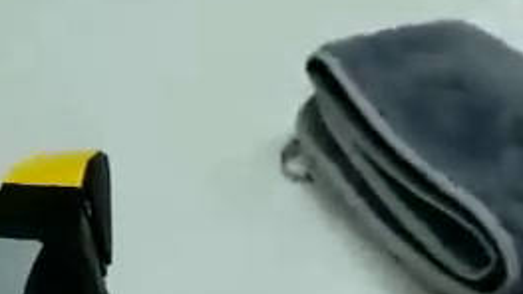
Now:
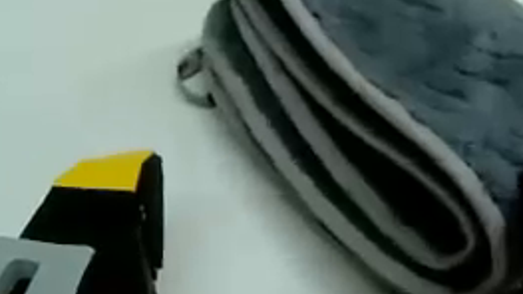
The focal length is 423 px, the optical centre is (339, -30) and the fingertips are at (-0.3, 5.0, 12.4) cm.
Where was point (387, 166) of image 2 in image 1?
[439, 215]
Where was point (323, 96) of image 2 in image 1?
[391, 169]
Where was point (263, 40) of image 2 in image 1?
[344, 131]
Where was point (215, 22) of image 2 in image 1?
[306, 120]
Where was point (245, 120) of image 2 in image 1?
[336, 189]
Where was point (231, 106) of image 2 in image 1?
[324, 179]
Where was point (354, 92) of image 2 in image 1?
[410, 165]
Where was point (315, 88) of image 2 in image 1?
[384, 164]
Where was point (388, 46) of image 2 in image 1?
[436, 127]
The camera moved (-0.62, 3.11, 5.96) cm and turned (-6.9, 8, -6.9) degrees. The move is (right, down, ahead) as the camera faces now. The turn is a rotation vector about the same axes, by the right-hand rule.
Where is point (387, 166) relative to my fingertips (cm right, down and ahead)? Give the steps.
Match in image 1: (439, 215)
Lens distortion: too large to triangulate
Depth: about 12.1 cm
Right of the camera: about 1.5 cm
Down from the camera: about 6.1 cm
Offset = (right, down, depth) - fingertips = (1.5, 6.1, 12.1) - (-0.3, 5.0, 12.4) = (1.8, 1.1, -0.3) cm
Between the fingers? maybe
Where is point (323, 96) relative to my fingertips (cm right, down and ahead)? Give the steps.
Match in image 1: (391, 169)
Lens distortion: too large to triangulate
Depth: about 13.4 cm
Right of the camera = (x - centre x) * depth / focal length = (323 - 339) * 13.4 / 423 = -0.5 cm
Down from the camera = (y - centre y) * depth / focal length = (96 - (-30)) * 13.4 / 423 = 4.0 cm
Offset = (right, down, depth) - fingertips = (-0.5, 4.0, 13.4) - (-0.3, 5.0, 12.4) = (-0.2, -1.0, 1.0) cm
Between the fingers? maybe
